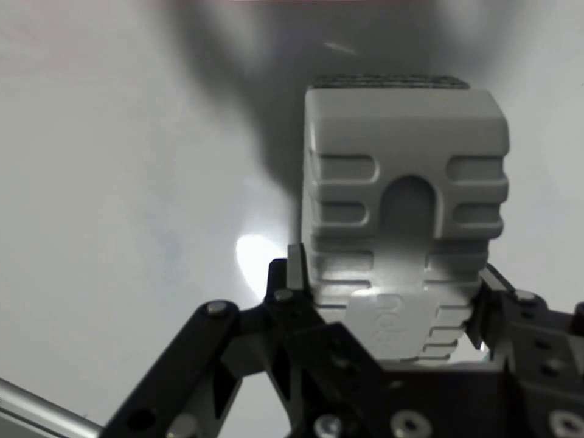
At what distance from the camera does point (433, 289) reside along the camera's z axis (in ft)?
0.45

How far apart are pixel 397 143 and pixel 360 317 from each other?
6.0 centimetres

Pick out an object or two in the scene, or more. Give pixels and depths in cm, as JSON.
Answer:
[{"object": "grey eraser", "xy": [409, 134], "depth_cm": 11.7}]

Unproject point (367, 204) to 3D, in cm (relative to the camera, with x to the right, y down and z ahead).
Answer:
(2.2, -0.4, 12.3)

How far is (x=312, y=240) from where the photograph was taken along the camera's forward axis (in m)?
0.13

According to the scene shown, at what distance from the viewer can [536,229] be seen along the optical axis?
215mm

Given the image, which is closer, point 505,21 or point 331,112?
point 331,112

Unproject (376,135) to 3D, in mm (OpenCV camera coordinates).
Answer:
(24, -23, 117)

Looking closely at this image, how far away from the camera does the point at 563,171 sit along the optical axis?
0.20 meters

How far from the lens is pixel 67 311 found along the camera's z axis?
21.2cm

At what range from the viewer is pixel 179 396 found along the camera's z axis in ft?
0.28

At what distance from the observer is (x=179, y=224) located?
0.20 m

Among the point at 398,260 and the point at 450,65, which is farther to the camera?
the point at 450,65

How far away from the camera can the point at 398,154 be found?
11.8cm

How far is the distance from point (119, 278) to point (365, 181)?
14.4 centimetres

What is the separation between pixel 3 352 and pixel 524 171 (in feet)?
0.92

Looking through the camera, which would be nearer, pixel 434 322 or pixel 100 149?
pixel 434 322
